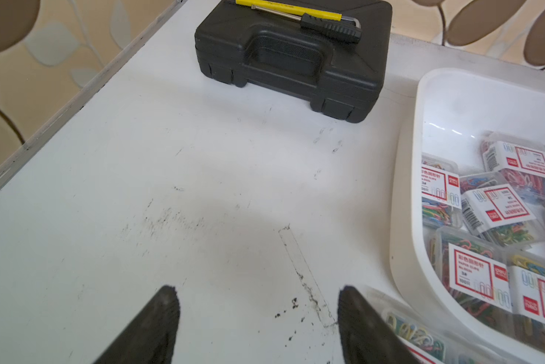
**Robot: what's my move to the black hard case located at column 256, row 47 in my own frame, on all axes? Tell me briefly.**
You'd move 0.003m to the left, 0.066m up and 0.278m forward.

